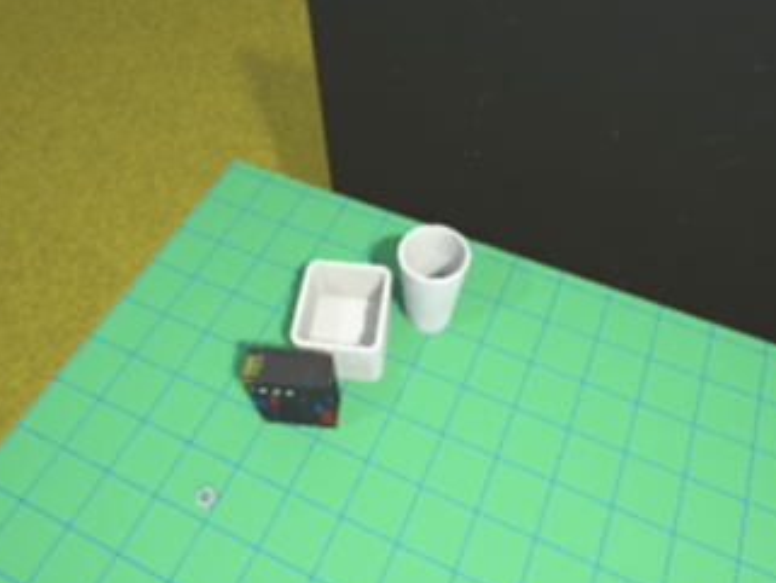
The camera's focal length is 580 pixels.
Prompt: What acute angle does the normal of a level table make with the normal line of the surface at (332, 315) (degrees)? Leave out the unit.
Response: 0

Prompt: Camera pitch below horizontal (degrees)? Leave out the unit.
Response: 57

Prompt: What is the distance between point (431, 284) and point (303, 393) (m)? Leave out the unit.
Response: 0.150

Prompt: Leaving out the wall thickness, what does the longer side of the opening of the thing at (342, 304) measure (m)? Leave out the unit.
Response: 0.090

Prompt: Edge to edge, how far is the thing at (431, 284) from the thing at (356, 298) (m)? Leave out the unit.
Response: 0.012

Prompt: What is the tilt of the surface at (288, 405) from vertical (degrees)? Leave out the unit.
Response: 0

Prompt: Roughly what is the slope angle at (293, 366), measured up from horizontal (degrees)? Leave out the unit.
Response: 0

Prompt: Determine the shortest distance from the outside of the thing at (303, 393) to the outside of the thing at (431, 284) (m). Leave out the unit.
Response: 0.102

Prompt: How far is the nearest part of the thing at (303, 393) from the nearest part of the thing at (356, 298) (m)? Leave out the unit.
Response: 0.022

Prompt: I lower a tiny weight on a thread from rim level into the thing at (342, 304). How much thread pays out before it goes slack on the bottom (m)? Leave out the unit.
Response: 0.062

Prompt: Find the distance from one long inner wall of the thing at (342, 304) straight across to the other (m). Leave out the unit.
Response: 0.077

